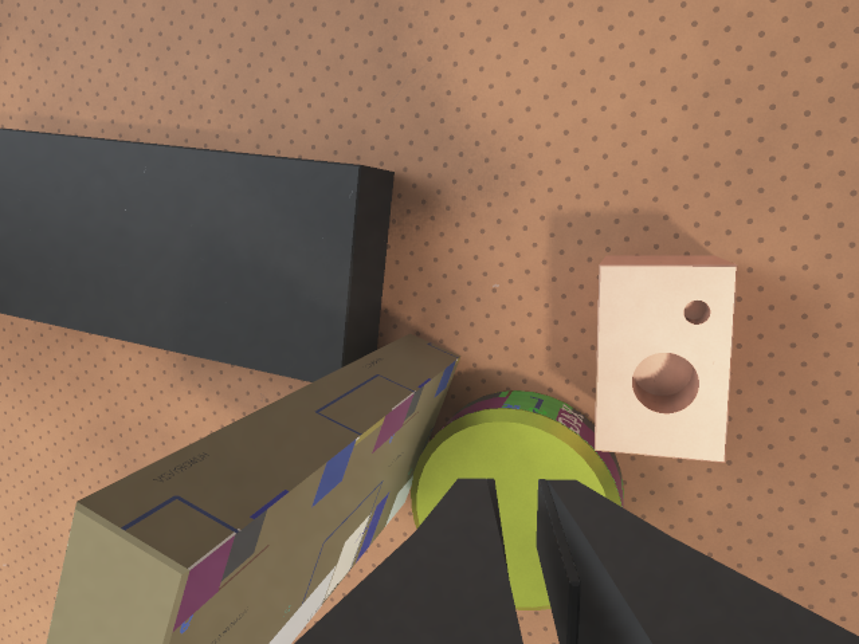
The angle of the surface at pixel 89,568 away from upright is 90°.
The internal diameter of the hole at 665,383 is 2 cm.
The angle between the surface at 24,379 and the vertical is 90°.
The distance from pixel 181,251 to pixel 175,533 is 18 cm.
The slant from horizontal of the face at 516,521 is 0°.
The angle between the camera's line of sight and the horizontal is 70°.
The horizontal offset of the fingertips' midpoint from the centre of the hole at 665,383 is 3 cm.
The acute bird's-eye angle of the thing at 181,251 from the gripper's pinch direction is 7°.
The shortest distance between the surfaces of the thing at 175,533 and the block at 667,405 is 6 cm.
